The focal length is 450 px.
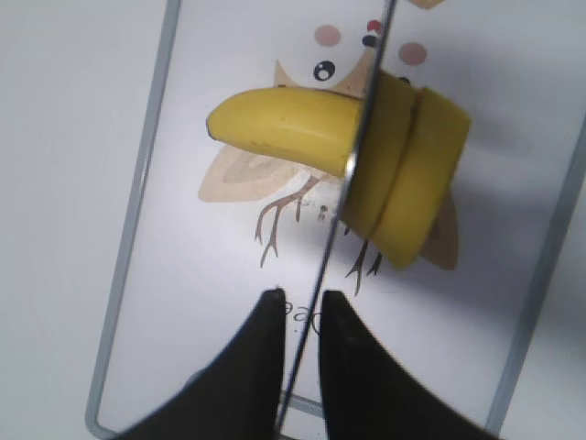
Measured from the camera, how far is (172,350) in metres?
0.257

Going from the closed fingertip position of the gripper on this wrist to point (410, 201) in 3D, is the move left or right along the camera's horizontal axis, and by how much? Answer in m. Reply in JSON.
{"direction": "right", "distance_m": 0.039}

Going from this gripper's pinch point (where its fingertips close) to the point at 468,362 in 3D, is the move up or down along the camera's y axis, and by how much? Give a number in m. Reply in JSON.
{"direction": "down", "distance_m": 0.047}

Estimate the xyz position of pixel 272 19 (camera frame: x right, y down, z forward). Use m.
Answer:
(-0.011, -0.091, 0.221)

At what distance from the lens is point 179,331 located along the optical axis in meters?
0.254

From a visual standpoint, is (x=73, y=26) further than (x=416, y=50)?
Yes

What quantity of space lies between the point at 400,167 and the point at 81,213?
18.8cm

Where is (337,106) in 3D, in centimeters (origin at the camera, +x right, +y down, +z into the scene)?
(1.8, -4.3, 19.4)

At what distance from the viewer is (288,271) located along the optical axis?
23.8 cm

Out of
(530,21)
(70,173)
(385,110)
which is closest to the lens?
(385,110)

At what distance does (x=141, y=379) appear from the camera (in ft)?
0.861

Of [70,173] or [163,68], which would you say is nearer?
[163,68]

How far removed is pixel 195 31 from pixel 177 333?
16.3 centimetres

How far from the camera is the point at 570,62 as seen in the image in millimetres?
208

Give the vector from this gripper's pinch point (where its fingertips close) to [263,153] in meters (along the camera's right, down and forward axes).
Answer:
(-0.018, -0.058, 0.097)

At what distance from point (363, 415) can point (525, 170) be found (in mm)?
184

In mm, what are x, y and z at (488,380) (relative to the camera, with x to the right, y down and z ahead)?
(97, 88, 229)

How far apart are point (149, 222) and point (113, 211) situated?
0.078 feet

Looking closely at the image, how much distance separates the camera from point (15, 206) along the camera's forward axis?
0.266 meters

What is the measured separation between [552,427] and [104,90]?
29.5cm

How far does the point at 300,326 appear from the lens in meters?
0.242

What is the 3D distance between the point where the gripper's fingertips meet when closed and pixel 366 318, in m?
0.123

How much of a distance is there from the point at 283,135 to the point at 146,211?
0.315ft

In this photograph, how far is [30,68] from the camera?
25.2cm

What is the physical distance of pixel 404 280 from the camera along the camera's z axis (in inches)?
9.02

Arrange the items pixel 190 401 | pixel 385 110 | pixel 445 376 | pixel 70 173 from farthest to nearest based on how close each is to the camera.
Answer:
pixel 70 173
pixel 445 376
pixel 385 110
pixel 190 401

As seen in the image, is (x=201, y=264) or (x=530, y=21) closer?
(x=530, y=21)
